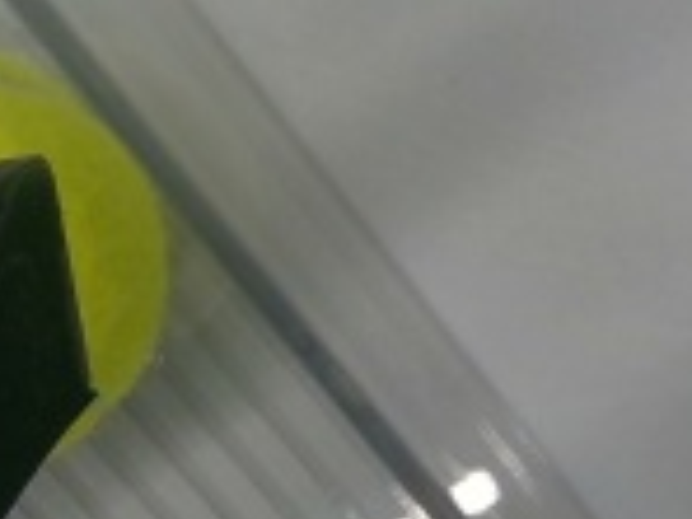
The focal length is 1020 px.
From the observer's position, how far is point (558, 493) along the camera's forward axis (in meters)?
0.199

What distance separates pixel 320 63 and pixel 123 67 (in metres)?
0.035

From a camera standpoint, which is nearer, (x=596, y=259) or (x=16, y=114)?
(x=16, y=114)

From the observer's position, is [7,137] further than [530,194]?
No

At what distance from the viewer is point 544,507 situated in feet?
0.655

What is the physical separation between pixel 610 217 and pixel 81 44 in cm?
10.0

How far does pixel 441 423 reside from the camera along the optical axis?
19.9cm

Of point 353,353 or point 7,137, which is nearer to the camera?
point 7,137

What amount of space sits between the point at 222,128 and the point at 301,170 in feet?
0.053

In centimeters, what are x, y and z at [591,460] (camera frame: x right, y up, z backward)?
(4.9, -4.0, -19.7)

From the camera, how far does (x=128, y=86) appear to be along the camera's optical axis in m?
0.192

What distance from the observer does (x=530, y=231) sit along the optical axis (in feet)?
0.618

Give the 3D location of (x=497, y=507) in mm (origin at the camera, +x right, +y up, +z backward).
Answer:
(31, -50, -201)

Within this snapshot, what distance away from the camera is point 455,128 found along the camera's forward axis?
7.33 inches

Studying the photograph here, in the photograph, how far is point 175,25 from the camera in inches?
7.43

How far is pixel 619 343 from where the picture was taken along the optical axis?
0.625 ft

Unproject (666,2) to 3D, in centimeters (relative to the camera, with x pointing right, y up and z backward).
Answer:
(5.8, 4.6, -17.6)

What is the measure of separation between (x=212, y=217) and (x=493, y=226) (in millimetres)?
52

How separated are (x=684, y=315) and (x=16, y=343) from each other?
0.450 ft

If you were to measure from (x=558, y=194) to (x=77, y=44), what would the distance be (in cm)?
9.1

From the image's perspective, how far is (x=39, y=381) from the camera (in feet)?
0.287
